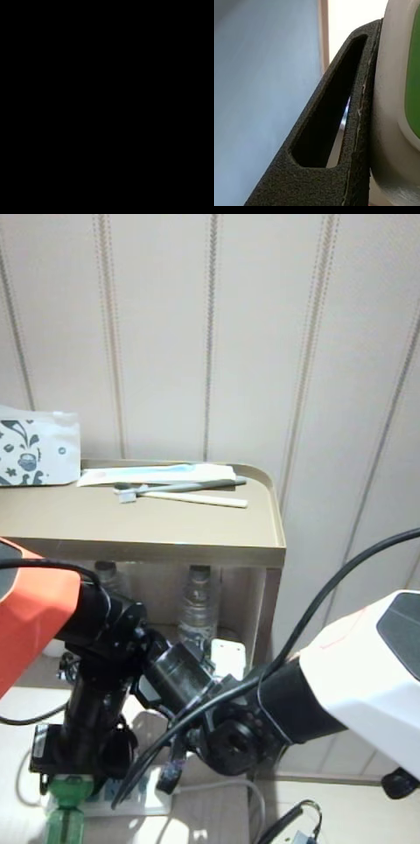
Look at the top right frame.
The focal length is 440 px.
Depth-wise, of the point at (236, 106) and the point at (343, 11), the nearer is the point at (236, 106).
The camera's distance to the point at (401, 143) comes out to 0.09 meters.
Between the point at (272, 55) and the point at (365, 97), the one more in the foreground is the point at (365, 97).
